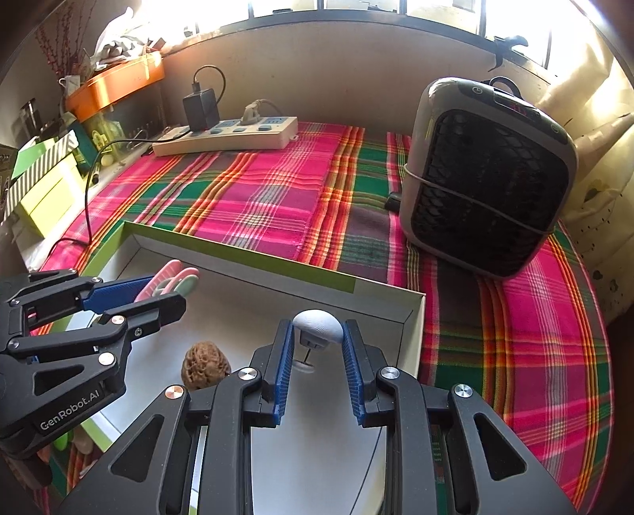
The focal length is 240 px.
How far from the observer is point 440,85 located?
100 mm

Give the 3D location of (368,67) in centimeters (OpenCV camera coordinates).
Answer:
(8.9, -33.0, 29.9)

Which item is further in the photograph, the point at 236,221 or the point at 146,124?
the point at 146,124

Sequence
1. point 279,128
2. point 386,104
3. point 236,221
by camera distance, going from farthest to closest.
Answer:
point 386,104
point 279,128
point 236,221

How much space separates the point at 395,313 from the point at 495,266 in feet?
0.287

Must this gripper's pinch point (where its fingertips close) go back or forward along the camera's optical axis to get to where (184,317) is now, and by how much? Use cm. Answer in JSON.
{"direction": "forward", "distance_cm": 1.9}

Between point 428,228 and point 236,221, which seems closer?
point 428,228

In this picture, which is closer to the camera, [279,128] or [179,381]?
[179,381]

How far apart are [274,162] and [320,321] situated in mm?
228

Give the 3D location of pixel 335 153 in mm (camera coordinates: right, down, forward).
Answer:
(26, -142, 286)

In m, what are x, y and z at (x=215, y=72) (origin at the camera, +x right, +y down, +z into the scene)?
(-0.207, -0.403, 0.356)

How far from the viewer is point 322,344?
11.2 centimetres

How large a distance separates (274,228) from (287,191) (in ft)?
0.178

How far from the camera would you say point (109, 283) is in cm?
10.8

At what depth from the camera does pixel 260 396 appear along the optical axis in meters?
0.073

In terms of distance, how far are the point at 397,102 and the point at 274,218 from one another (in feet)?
1.044

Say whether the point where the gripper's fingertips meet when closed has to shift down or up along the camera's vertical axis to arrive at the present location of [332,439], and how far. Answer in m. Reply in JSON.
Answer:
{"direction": "down", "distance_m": 0.053}

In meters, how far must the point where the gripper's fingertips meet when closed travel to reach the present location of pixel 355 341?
0.035

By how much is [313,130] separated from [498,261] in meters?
0.319

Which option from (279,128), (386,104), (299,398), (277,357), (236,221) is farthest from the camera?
(386,104)

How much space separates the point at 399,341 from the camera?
0.135m

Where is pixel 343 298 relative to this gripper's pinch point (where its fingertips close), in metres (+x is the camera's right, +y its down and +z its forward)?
(0.015, -0.018, 0.010)

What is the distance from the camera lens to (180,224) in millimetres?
209

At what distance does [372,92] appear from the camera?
1.087 ft

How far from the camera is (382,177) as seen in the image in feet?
0.828

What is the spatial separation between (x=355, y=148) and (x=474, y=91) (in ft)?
0.733

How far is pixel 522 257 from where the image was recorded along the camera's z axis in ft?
0.404
